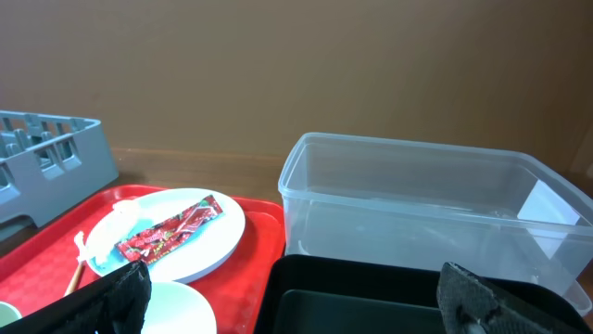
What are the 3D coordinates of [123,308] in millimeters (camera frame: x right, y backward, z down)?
(-46, -81, 39)

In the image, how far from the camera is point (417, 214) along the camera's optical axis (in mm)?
278

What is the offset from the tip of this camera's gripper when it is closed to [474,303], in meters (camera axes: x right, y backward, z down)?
(0.046, 0.019, 0.000)

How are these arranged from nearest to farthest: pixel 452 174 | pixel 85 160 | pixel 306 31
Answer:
pixel 452 174, pixel 85 160, pixel 306 31

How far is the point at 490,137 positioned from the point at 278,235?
0.468 metres

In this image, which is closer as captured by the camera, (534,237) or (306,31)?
(534,237)

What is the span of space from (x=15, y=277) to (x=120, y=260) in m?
0.107

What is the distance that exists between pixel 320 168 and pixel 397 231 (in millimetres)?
194

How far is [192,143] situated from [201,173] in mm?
119

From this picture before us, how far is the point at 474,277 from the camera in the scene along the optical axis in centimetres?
7.9

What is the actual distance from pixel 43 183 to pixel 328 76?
0.472m

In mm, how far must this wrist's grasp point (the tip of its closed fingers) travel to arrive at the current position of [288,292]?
240

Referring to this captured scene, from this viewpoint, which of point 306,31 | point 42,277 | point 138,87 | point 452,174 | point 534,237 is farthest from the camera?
point 138,87

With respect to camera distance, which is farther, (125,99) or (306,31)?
(125,99)

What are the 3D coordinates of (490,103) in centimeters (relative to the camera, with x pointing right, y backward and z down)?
(36.7, -55.5, -11.7)

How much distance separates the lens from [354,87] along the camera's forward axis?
564 millimetres

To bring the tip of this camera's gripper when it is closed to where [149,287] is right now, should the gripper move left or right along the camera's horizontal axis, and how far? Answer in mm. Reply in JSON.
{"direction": "left", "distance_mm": 47}

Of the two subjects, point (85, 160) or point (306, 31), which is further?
point (306, 31)

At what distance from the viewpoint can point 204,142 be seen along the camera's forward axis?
0.636m

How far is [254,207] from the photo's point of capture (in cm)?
44.4

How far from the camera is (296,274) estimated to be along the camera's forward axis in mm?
312

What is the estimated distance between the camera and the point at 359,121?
0.591 meters

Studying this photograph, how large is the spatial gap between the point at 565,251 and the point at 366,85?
383 mm

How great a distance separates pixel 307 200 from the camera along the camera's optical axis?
0.300 meters

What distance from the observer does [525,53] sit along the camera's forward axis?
1.687 ft

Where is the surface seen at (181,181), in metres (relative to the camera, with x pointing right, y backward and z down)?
(-0.196, -0.524, 0.026)

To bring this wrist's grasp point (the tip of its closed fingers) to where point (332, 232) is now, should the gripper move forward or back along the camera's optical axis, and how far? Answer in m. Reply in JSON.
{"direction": "forward", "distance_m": 0.217}
